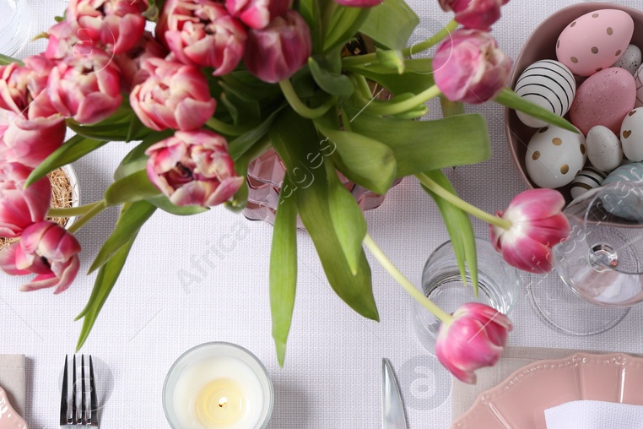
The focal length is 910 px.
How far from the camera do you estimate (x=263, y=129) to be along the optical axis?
561mm

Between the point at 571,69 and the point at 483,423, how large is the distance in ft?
1.01

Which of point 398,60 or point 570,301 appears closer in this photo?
point 398,60

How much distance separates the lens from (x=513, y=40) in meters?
0.86

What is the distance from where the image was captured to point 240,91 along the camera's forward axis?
0.54 meters

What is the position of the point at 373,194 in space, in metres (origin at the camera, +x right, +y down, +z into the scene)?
(0.04, -0.01, 0.68)

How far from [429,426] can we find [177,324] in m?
0.24

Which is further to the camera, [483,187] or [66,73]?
[483,187]

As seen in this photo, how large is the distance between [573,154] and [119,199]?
0.39m

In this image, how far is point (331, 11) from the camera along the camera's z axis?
54 centimetres

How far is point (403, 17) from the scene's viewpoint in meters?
0.63

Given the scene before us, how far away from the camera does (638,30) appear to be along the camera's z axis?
0.79 metres

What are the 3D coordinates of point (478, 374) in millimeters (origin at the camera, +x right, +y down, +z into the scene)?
(138, 142, 819)

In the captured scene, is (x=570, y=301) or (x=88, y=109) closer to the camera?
(x=88, y=109)

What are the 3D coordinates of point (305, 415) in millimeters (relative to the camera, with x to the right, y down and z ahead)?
(-15, 179, 810)

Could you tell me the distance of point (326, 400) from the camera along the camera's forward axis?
81cm

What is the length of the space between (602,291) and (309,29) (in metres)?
0.38

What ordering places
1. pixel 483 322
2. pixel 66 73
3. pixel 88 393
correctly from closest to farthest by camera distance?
pixel 66 73
pixel 483 322
pixel 88 393

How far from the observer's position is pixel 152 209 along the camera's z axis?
597mm

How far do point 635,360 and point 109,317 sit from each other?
0.47m

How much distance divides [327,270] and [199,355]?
0.84ft

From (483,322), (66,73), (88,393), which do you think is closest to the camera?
(66,73)

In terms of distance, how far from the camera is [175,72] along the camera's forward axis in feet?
1.44
